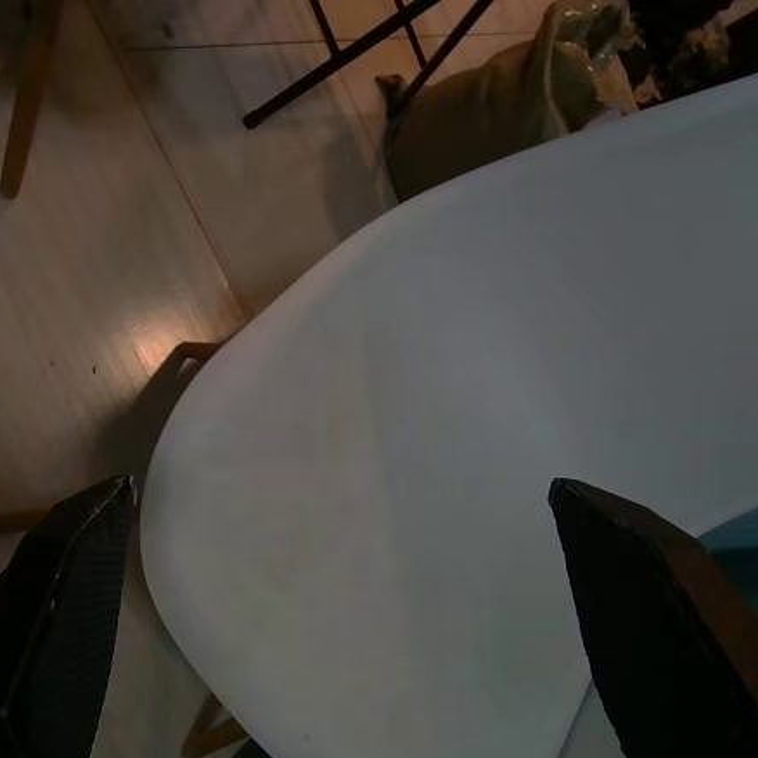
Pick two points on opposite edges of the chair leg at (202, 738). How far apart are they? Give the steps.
Actual size ≈ 5.9 cm
Endpoints: (183, 756), (220, 722)
Size in the image = sqrt((220 - 183)^2 + (756 - 722)^2) = 50 px
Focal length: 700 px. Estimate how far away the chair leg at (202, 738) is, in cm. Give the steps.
Distance from the camera = focal length * actual size / size in the image = 700 * 5.9 / 50 = 82.6 cm
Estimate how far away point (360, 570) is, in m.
0.508
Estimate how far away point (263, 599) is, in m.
0.453
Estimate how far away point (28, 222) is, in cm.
88.0
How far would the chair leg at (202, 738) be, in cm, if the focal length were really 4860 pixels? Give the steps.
Distance from the camera = focal length * actual size / size in the image = 4860 * 5.9 / 50 = 573.5 cm
